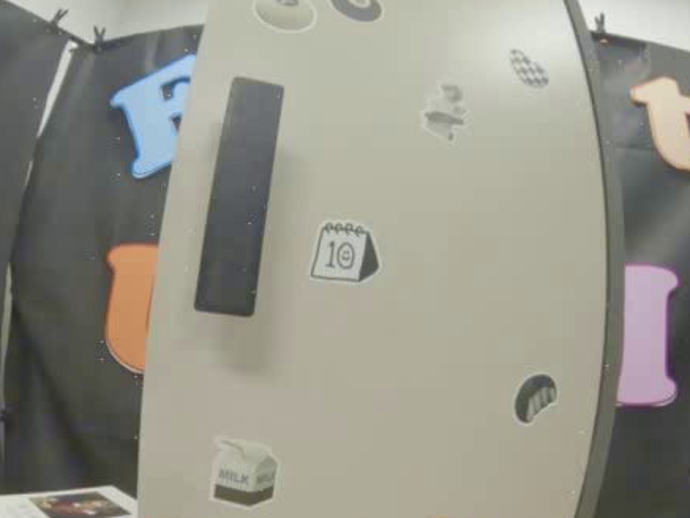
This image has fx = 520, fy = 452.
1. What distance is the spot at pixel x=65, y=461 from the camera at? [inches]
It's about 35.4 in away.
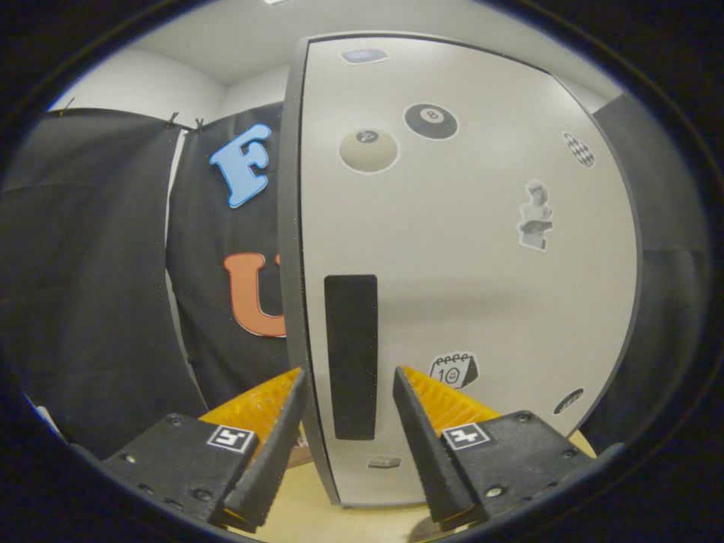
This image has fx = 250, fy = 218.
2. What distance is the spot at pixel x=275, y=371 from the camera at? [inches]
It's about 31.3 in away.
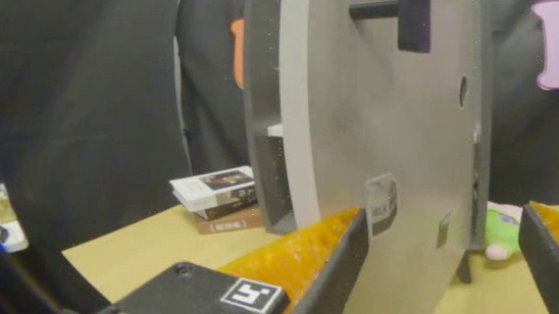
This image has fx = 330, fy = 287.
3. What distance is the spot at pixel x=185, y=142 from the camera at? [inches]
It's about 53.5 in away.
